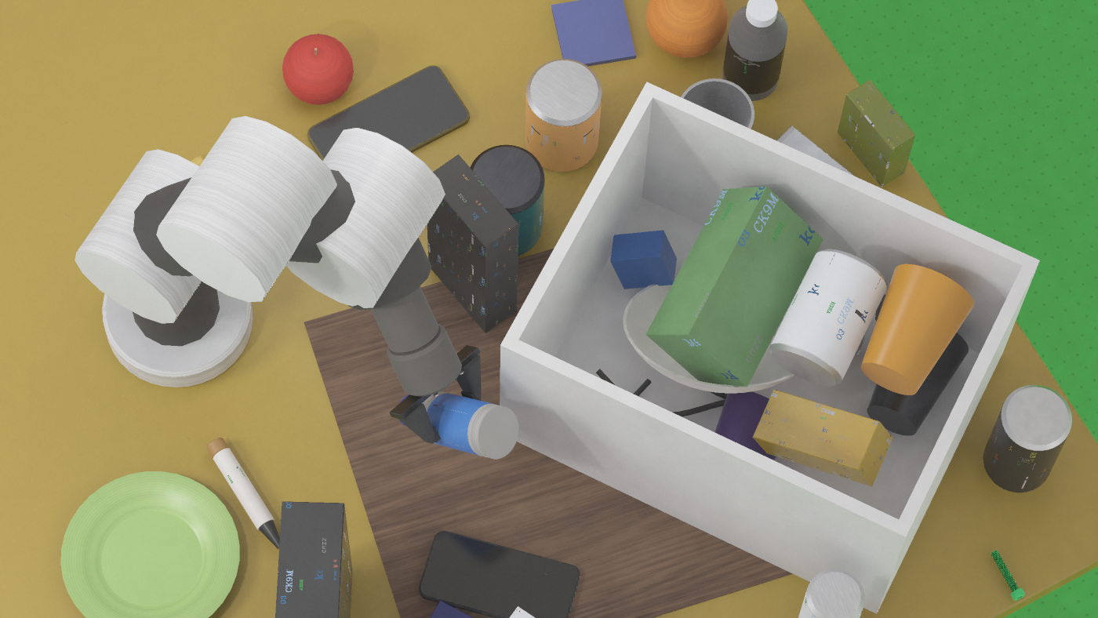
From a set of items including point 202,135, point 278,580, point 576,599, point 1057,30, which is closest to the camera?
point 278,580

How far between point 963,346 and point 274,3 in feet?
2.590

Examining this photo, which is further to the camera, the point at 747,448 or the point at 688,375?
the point at 688,375

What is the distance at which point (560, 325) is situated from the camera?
295.6 cm

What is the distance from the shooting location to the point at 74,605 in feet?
9.522

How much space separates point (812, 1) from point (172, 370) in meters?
1.469

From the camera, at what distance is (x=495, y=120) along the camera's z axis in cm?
311.4

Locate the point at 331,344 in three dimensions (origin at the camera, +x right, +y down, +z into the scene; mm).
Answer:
(-212, 35, 3011)

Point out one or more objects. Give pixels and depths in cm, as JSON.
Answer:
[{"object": "marker", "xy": [244, 489], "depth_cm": 293.2}, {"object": "bottle", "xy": [755, 48], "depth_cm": 303.2}]

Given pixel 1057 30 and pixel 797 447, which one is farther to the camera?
pixel 1057 30

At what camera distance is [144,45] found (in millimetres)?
3140

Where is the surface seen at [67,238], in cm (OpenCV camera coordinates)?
(-47.7, -7.0, 305.3)

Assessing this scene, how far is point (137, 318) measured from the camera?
295.4 centimetres

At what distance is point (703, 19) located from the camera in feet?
10.119

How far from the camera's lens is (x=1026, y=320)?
3.974 meters

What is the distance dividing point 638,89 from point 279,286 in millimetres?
419

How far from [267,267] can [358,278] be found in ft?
0.335

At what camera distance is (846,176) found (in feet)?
9.348
